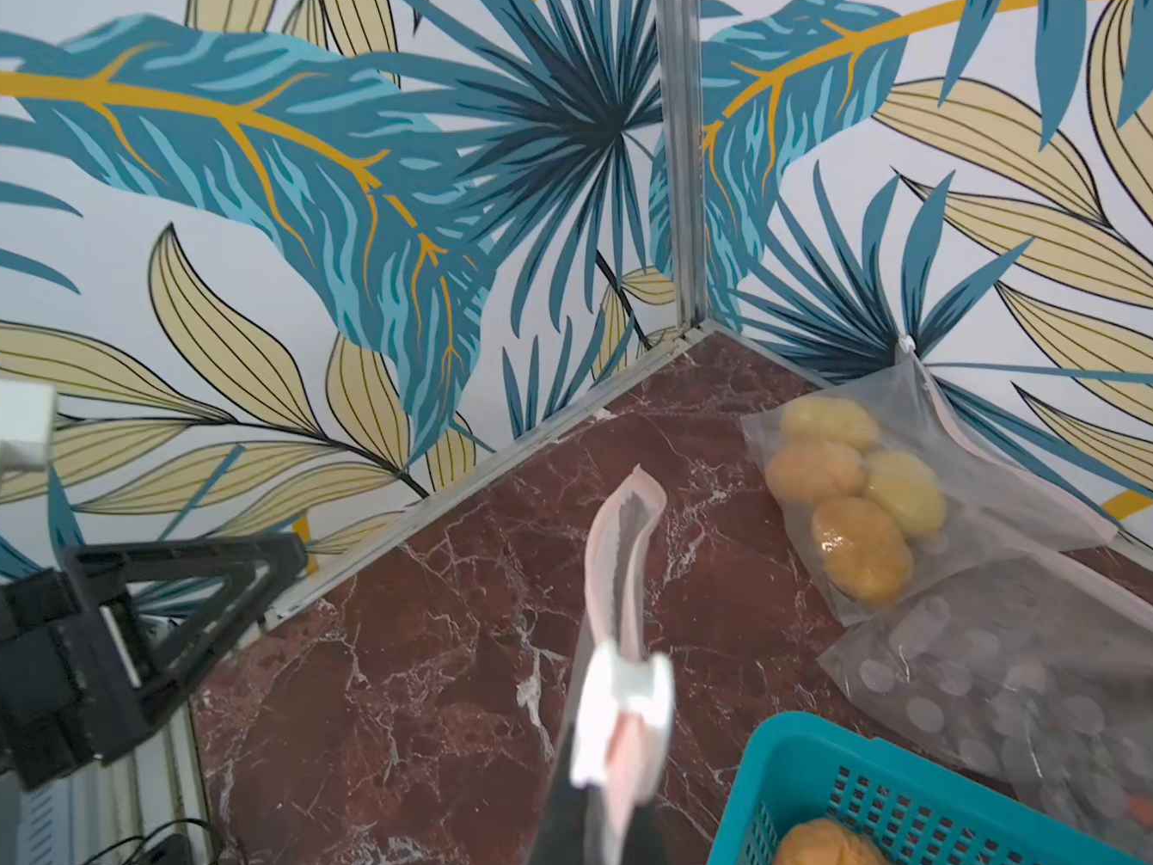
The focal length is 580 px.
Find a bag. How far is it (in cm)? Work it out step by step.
Pixel: (1005, 515)
Opposite edges: (883, 369), (966, 569)
Apparent span = sqrt((966 - 883)**2 + (569 - 369)**2) = 217 px
Real span ~ 19.5 cm
Depth = focal length * real span / apparent span = 580 * 19.5 / 217 = 52.1 cm
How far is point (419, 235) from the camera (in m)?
0.57
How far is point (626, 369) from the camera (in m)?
0.84
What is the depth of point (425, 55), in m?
0.51
